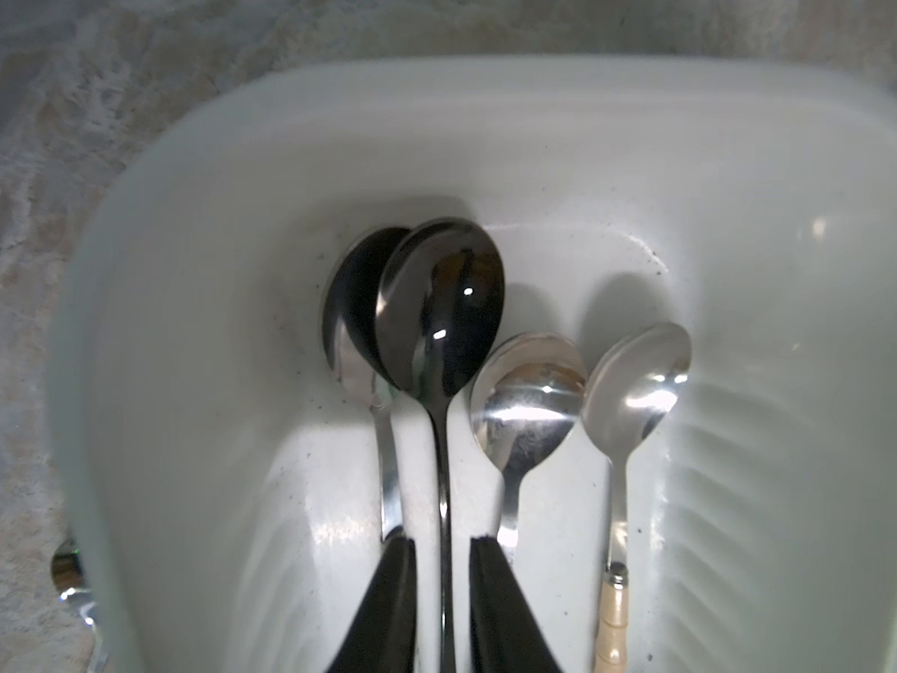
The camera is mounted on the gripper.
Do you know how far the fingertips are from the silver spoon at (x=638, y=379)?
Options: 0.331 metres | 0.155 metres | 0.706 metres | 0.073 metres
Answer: 0.073 metres
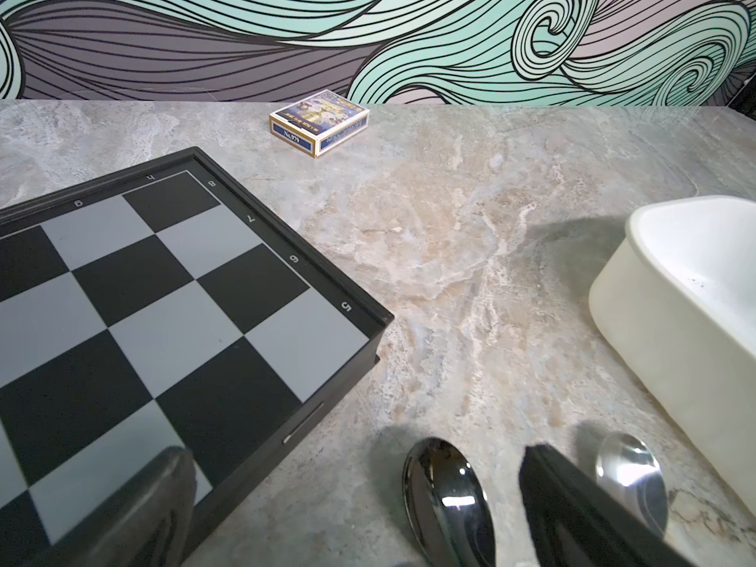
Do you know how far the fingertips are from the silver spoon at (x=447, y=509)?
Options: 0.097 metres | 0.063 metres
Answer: 0.063 metres
